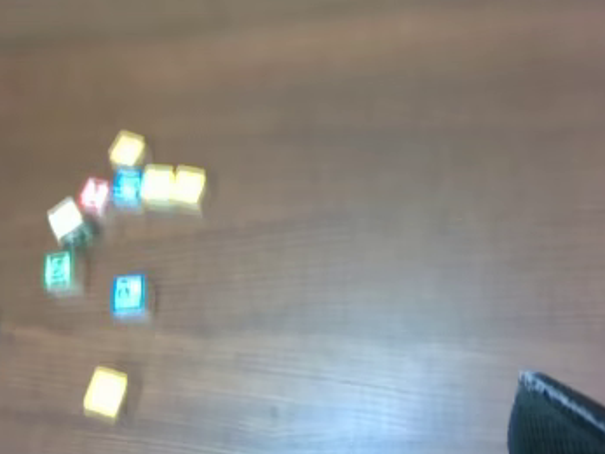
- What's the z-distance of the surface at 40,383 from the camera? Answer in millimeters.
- Depth: 488 millimeters.
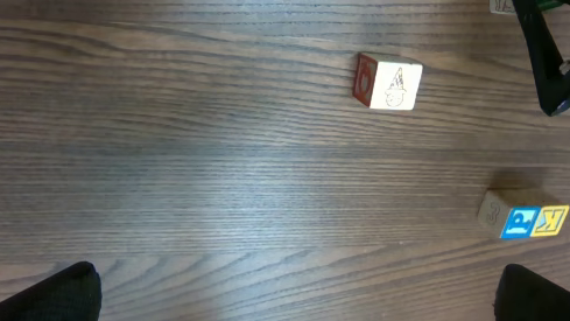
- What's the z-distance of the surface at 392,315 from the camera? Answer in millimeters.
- Depth: 366 millimeters.
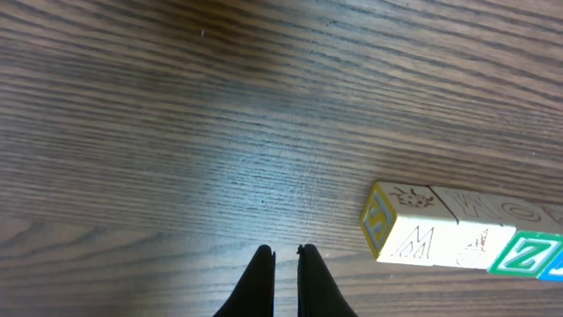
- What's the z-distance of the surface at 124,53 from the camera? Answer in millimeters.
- Depth: 113 millimeters.
